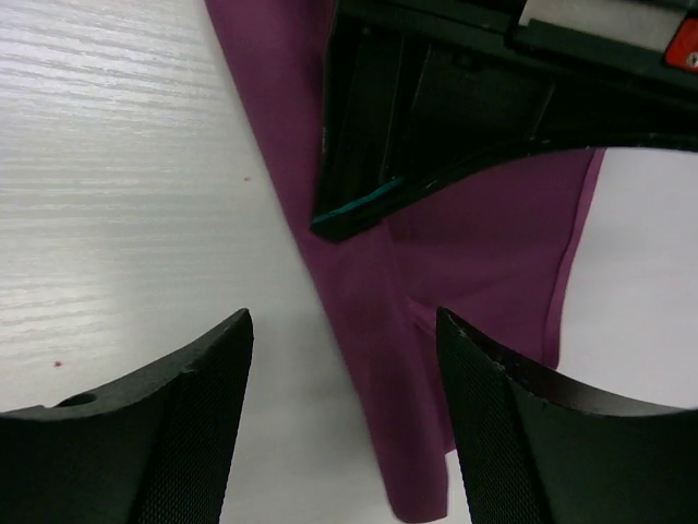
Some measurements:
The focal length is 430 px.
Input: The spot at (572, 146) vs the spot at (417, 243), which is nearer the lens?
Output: spot at (572, 146)
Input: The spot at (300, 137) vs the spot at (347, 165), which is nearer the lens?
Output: spot at (347, 165)
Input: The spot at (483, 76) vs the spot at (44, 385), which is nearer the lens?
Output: spot at (483, 76)
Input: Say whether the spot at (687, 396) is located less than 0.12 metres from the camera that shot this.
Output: no
